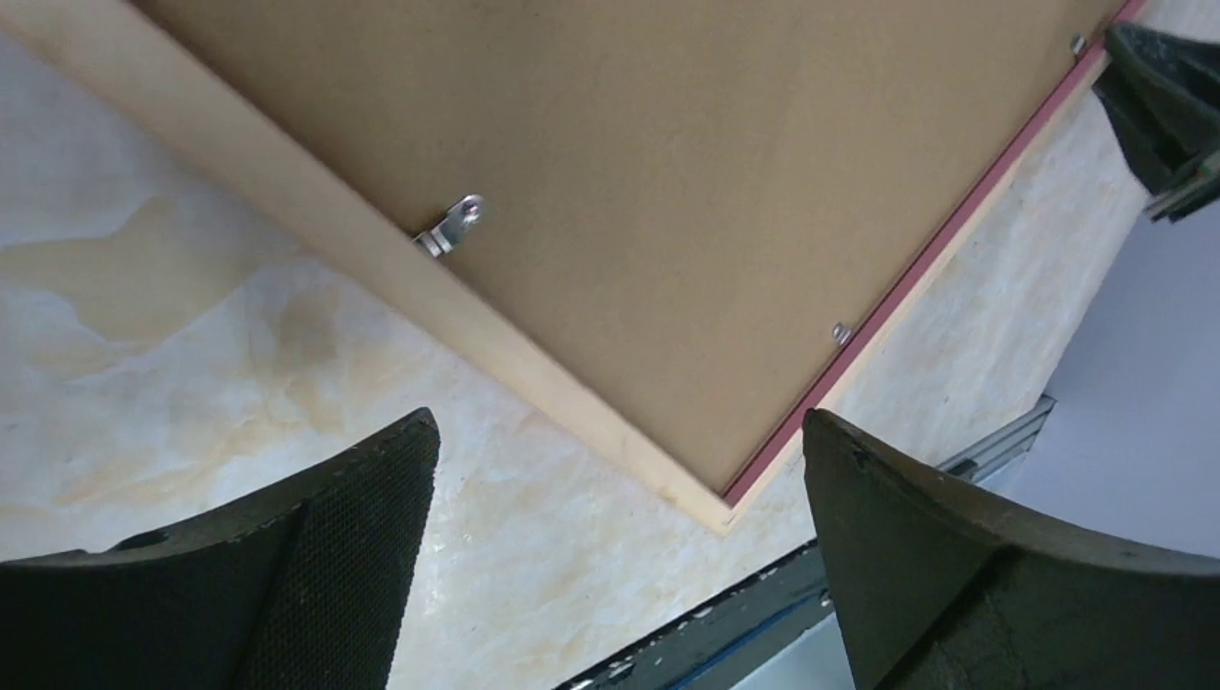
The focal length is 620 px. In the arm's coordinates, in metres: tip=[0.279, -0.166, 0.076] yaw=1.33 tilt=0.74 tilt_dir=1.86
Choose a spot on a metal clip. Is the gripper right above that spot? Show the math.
Metal clip: pixel (442, 237)
Spot straight below the gripper: (502, 332)
Gap right in the picture ≈ -0.016 m
Gap up in the picture ≈ 0.034 m
Picture right, in the arm's axes = (cos(yaw), sin(yaw)) = (cos(1.33), sin(1.33)) = (0.238, 0.971)
Picture up, in the arm's axes = (-sin(yaw), cos(yaw)) = (-0.971, 0.238)
Move = gap right · picture right + gap up · picture up = -0.016 · (0.238, 0.971) + 0.034 · (-0.971, 0.238) = (-0.037, -0.007) m
Goal = tip + move = (0.279, -0.166) + (-0.037, -0.007) = (0.242, -0.173) m
Length of the move = √((-0.037)² + (-0.007)²) = 0.038 m
Lined up (within 0.02 m)? 0.038 ≥ 0.02, so no
